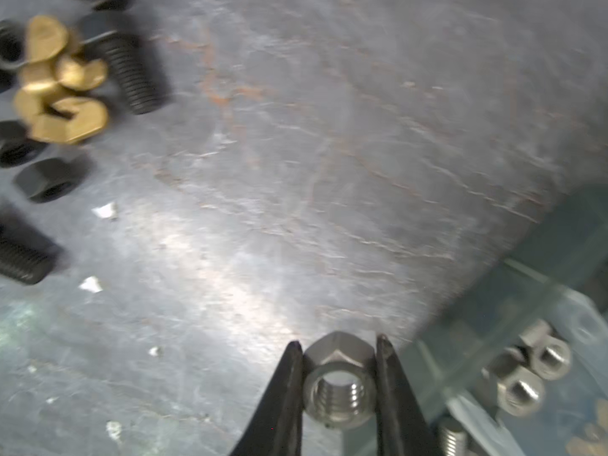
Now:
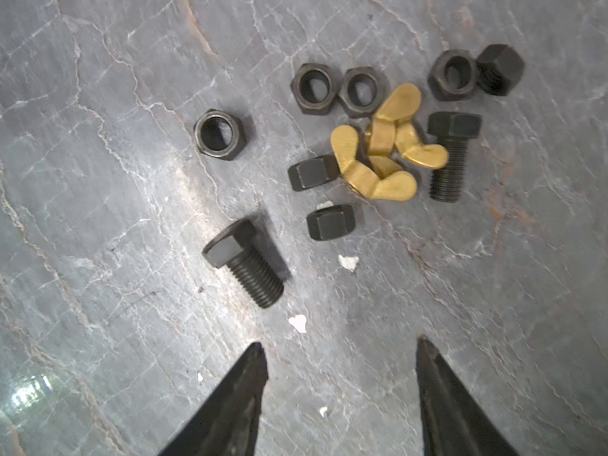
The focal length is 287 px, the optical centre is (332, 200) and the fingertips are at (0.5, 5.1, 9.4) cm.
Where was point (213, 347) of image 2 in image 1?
[29, 339]
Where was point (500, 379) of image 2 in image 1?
[302, 252]
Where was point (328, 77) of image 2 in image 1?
out of view
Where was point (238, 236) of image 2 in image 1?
out of view
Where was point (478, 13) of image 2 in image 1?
out of view
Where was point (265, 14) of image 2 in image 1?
out of view
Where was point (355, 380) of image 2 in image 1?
[167, 312]
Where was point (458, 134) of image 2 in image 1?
[90, 40]
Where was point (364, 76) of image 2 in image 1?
[7, 31]
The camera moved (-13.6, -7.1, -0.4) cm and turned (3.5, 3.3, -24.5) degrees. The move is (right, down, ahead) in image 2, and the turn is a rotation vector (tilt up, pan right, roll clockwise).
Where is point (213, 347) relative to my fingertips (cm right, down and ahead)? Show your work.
In image 1: (29, 339)
Lens distortion: small
With the camera's turn undone = (29, 339) rotated by (-3.5, -3.3, 24.5) degrees = (-52, 215)
Disparity in x = -52 - 213 = -265 px
Pixels from centre = -52 - 332 = -384 px
Depth = (focal length · move right - pixels from centre · move ahead) / disparity = (287 · (-13.6) - (-384) · (-0.4)) / (-265) = (-3903.2 - 153.6) / (-265) = -4056.8 / (-265) = 15.3 cm
Right of the camera ≈ -6.4 cm
Down from the camera ≈ 7.4 cm
From the fingertips = (right, down, depth) - fingertips = (-6.4, 7.4, 15.3) - (0.5, 5.1, 9.4) = (-6.9, 2.3, 5.9) cm
Between the fingers? no
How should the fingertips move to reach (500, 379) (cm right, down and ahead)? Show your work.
In image 1: (302, 252)
Lens distortion: small
With the camera's turn undone = (302, 252) rotated by (-3.5, -3.3, 24.5) degrees = (262, 249)
Disparity in x = 262 - 500 = -238 px
Pixels from centre = 262 - 332 = -70 px
Depth = (focal length · move right - pixels from centre · move ahead) / disparity = (287 · (-13.6) - (-70) · (-0.4)) / (-238) = (-3903.2 - 28) / (-238) = -3931.2 / (-238) = 16.5 cm
Right of the camera ≈ 9.7 cm
Down from the camera ≈ 9.7 cm
From the fingertips = (right, down, depth) - fingertips = (9.7, 9.7, 16.5) - (0.5, 5.1, 9.4) = (9.2, 4.6, 7.1) cm
Between the fingers? no
